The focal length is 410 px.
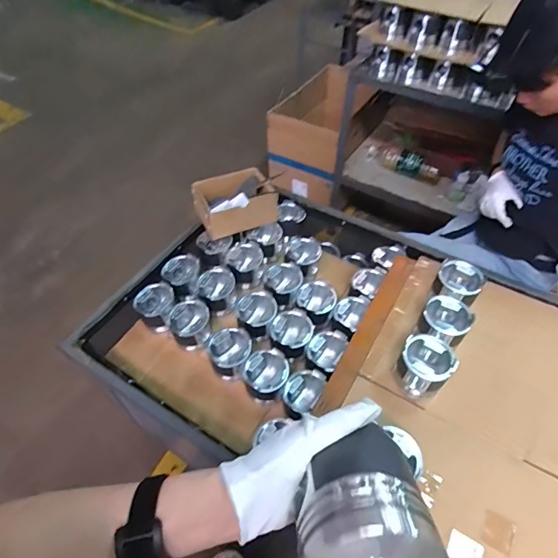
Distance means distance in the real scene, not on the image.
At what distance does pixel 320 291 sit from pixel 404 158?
0.989m

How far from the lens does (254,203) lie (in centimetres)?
110.5

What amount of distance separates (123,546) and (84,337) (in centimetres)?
72.2

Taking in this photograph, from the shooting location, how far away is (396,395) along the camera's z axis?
0.851 m

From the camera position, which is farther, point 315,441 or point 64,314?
point 64,314

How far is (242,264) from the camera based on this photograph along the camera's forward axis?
1.124 m

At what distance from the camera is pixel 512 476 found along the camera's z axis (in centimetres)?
74.6

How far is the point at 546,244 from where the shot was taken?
105.2 centimetres

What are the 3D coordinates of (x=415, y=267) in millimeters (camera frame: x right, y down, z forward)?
(362, -30, 1092)

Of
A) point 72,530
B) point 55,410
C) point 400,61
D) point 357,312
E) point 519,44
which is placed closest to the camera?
point 72,530

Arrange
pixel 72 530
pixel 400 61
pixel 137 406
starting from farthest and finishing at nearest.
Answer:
pixel 400 61
pixel 137 406
pixel 72 530

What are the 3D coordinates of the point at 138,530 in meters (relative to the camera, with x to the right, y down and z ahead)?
(-0.108, 0.193, 0.316)

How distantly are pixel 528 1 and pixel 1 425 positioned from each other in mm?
2171

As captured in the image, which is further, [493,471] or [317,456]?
[493,471]

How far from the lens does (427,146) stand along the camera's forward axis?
1843mm

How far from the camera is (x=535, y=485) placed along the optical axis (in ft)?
2.394

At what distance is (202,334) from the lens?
39.17 inches

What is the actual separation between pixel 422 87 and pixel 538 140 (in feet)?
1.957

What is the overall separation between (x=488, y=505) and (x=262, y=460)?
0.610 m

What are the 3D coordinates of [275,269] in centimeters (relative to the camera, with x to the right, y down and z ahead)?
(-0.9, -2.4, 107.1)

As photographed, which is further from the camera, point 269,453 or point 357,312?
point 357,312

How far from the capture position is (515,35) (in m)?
0.775

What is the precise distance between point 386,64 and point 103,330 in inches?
49.78
